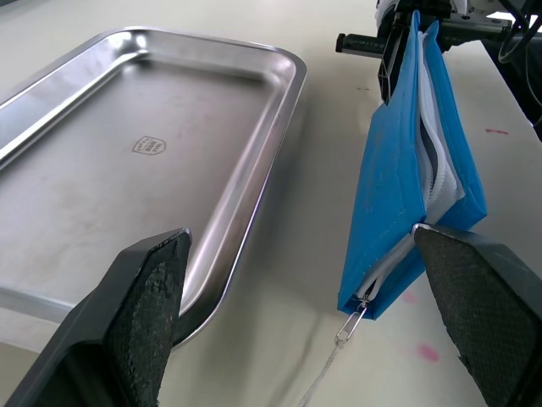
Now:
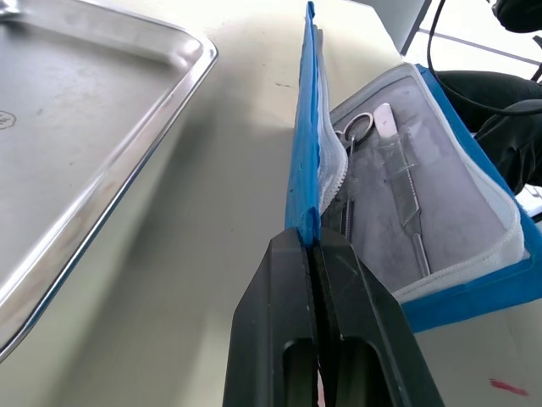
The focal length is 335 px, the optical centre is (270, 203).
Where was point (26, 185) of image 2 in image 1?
[184, 195]
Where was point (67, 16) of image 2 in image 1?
[181, 50]
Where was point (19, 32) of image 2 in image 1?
[147, 68]
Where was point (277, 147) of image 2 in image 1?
[364, 149]
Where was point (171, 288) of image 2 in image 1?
[298, 269]
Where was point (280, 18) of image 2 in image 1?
[352, 15]
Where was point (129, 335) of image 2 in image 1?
[274, 301]
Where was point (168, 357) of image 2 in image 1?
[303, 317]
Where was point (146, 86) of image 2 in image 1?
[249, 104]
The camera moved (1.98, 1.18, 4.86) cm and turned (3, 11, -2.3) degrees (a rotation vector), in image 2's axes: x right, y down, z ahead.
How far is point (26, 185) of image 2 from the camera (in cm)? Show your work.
In image 1: (184, 195)
Lens distortion: small
With the camera's turn undone = (184, 195) rotated by (-3, -11, 2.3) degrees = (111, 208)
Disparity in x = 111 - 26 = 85 px
Pixels from centre = 111 - 270 = -159 px
Depth = (focal length * move right - pixels from centre * move ahead) / disparity = (335 * 1.98 - (-159) * 4.86) / 85 = (663.3 - (-772.74)) / 85 = 1436.04 / 85 = 16.9 cm
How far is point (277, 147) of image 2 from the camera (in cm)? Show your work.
In image 1: (364, 149)
Lens distortion: small
With the camera's turn undone = (364, 149) rotated by (-3, -11, 2.3) degrees = (299, 171)
Disparity in y = 171 - 147 = 24 px
Pixels from centre = 171 - 203 = -32 px
Depth = (focal length * move down - pixels from centre * move ahead) / disparity = (335 * 1.18 - (-32) * 4.86) / 24 = (395.3 - (-155.52)) / 24 = 550.82 / 24 = 23.0 cm
